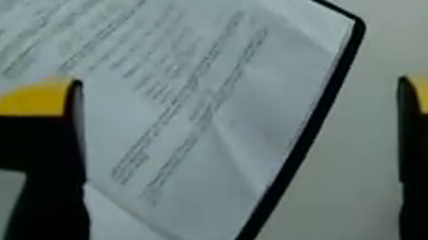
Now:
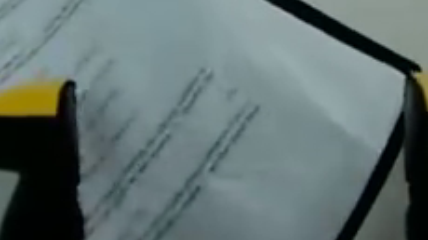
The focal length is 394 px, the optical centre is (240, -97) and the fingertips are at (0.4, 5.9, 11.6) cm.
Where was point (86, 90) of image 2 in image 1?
[170, 28]
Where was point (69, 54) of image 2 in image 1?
[156, 11]
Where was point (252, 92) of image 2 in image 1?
[265, 22]
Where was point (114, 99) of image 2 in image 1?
[187, 31]
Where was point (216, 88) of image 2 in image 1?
[245, 20]
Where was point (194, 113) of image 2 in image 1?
[234, 34]
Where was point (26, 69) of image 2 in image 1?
[129, 22]
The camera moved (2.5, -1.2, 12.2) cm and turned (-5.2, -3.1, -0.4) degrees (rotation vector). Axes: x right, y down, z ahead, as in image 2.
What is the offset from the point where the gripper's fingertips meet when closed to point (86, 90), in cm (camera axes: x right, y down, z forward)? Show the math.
Same point in image 1: (170, 28)
Lens distortion: too large to triangulate
Depth by eye: about 12.5 cm
Right of the camera: about -5.6 cm
Down from the camera: about 6.9 cm
From the fingertips = (right, down, depth) - fingertips = (-5.6, 6.9, 12.5) - (0.4, 5.9, 11.6) = (-6.0, 1.0, 0.9) cm
Between the fingers? no
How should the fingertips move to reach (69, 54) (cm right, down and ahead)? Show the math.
Same point in image 1: (156, 11)
Lens distortion: too large to triangulate
Depth by eye: about 13.5 cm
Right of the camera: about -6.6 cm
Down from the camera: about 5.9 cm
From the fingertips = (right, down, depth) - fingertips = (-6.6, 5.9, 13.5) - (0.4, 5.9, 11.6) = (-7.0, 0.0, 1.9) cm
Between the fingers? no
